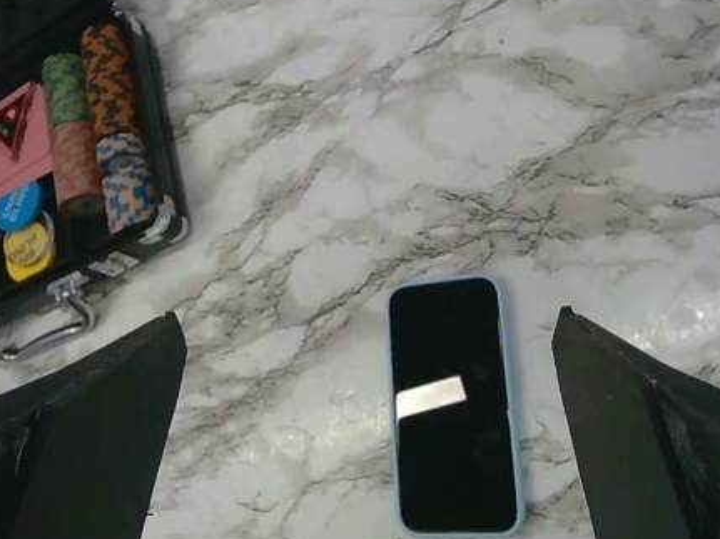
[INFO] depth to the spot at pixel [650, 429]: 9 centimeters
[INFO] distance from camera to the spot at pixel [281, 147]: 49 centimeters
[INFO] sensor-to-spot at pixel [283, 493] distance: 43 centimeters
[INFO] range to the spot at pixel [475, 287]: 39 centimeters
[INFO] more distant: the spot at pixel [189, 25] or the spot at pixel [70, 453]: the spot at pixel [189, 25]
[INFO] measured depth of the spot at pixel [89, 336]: 53 centimeters
